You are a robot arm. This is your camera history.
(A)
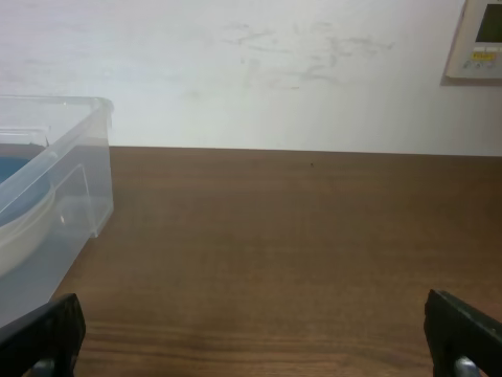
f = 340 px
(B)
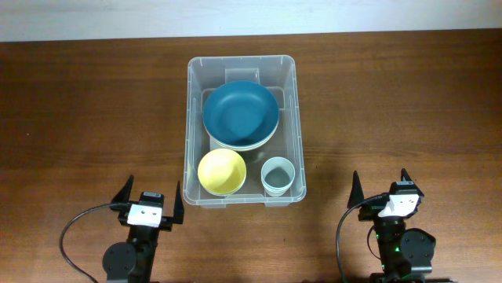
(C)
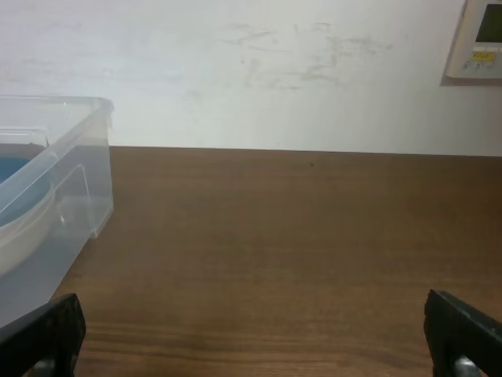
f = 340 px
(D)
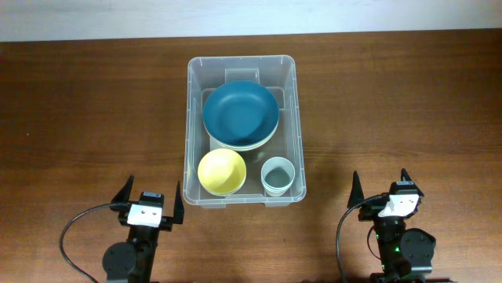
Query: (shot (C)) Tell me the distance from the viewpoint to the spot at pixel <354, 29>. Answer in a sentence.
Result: The spot at pixel <354, 29> is at a depth of 52.2 centimetres.
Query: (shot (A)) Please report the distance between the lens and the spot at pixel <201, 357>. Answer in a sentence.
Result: The spot at pixel <201, 357> has a depth from the camera of 26.7 centimetres.
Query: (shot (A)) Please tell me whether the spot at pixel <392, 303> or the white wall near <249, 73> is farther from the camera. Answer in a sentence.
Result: Of the spot at pixel <392, 303> and the white wall near <249, 73>, the one farther from the camera is the white wall near <249, 73>.
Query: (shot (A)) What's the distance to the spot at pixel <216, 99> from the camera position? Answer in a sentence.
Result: Looking through the camera, the spot at pixel <216, 99> is about 58.4 centimetres away.
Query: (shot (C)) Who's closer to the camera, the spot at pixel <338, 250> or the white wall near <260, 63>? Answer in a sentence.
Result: Comparing the spot at pixel <338, 250> and the white wall near <260, 63>, the smaller distance from the camera belongs to the spot at pixel <338, 250>.
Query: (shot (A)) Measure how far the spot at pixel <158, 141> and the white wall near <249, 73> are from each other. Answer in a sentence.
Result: distance from the spot at pixel <158, 141> to the white wall near <249, 73> is roughly 20.8 centimetres
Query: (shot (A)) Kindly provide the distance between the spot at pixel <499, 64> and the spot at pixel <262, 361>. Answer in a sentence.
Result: The straight-line distance between the spot at pixel <499, 64> and the spot at pixel <262, 361> is 57.1 centimetres.
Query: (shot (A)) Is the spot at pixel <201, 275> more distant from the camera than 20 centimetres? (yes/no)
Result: Yes.
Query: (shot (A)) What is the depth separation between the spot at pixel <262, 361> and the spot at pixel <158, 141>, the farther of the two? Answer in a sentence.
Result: The spot at pixel <158, 141> is more remote from the camera than the spot at pixel <262, 361> by 35.9 centimetres.
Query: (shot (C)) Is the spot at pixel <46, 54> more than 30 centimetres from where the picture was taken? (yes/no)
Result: Yes.
